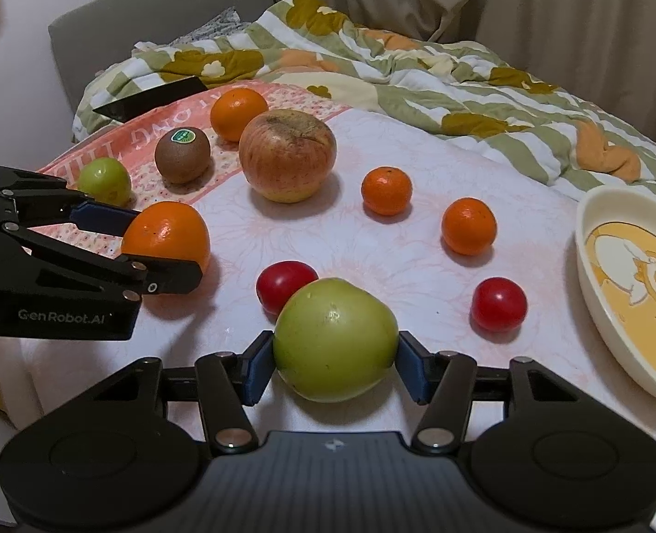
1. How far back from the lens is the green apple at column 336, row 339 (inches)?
4.7 in
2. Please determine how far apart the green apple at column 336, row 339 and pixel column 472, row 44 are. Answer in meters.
1.352 m
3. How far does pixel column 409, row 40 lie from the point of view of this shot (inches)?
37.8 in
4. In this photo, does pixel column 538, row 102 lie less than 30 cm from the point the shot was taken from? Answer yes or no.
no
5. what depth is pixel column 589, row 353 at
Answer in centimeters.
16.1 cm
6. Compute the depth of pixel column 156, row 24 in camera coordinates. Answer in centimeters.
100.1 cm
